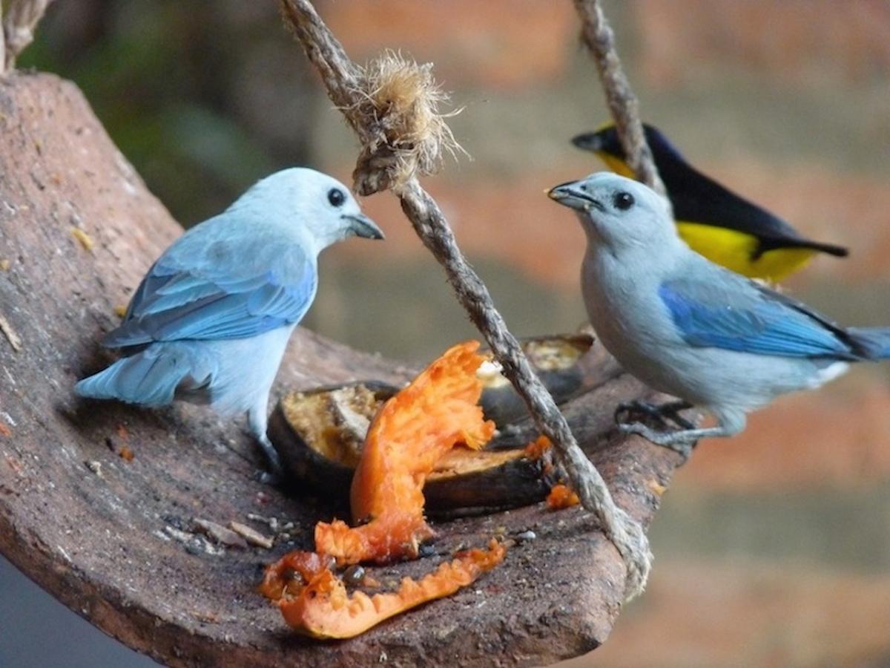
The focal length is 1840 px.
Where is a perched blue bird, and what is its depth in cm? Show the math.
Location: (230, 299)
Edges: (139, 404), (337, 182)
Apparent size = sqrt((337 - 139)^2 + (404 - 182)^2) = 297 px
Physical size ≈ 13.2 cm
Depth = focal length * physical size / apparent size = 1840 * 13.2 / 297 = 81.8 cm
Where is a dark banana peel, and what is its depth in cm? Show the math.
Location: (457, 476)
Edges: (279, 453), (588, 388)
Apparent size = sqrt((588 - 279)^2 + (453 - 388)^2) = 316 px
Physical size ≈ 13.4 cm
Depth = focal length * physical size / apparent size = 1840 * 13.4 / 316 = 78.0 cm
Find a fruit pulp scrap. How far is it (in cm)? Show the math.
Location: (359, 607)
Edges: (268, 597), (503, 557)
Apparent size = sqrt((503 - 268)^2 + (597 - 557)^2) = 238 px
Physical size ≈ 8.2 cm
Depth = focal length * physical size / apparent size = 1840 * 8.2 / 238 = 63.4 cm
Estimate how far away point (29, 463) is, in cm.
66.6
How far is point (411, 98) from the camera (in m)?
0.66
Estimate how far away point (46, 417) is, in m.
0.70
